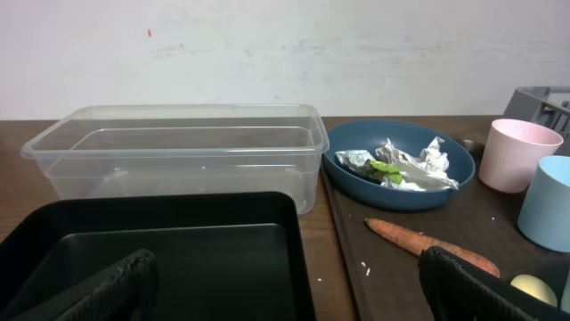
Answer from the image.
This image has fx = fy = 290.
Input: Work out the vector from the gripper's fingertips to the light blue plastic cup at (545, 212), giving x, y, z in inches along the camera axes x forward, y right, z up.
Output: 7.9, 10.6, -0.8
